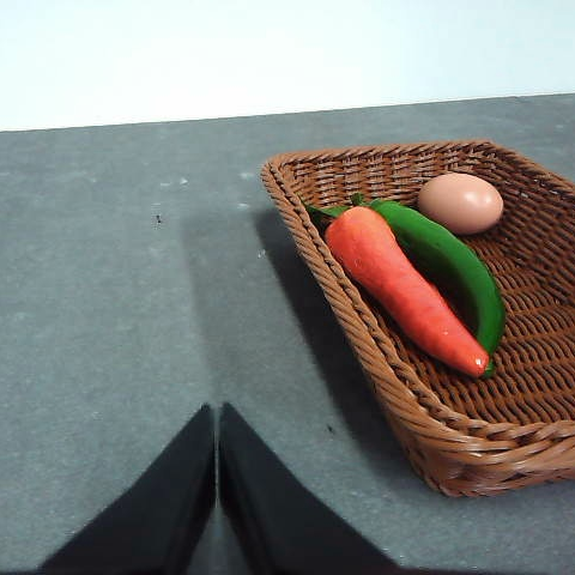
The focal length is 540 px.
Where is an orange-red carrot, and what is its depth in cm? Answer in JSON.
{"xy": [361, 242], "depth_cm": 33.7}
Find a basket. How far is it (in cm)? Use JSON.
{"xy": [513, 430], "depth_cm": 18.7}
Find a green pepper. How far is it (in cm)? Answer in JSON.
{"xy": [439, 254], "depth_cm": 34.3}
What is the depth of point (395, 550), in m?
0.224
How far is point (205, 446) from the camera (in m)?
0.100
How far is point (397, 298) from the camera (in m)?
0.306
